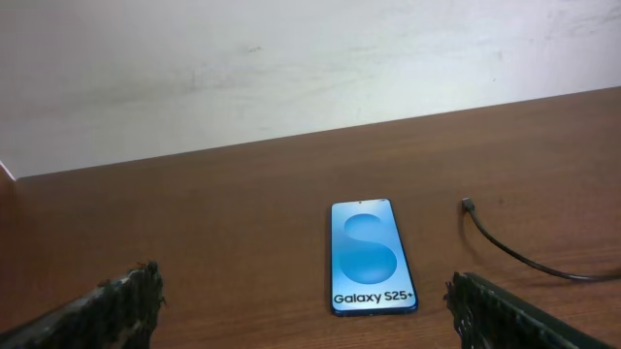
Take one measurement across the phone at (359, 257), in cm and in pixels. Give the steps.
Physical span ≈ 7.4 cm
Opposite edges: (332, 259), (404, 255)
Apparent span = √((404 − 332)² + (259 − 255)²) = 72 px
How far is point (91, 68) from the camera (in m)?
0.529
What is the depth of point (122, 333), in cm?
8.0
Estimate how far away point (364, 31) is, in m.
0.536
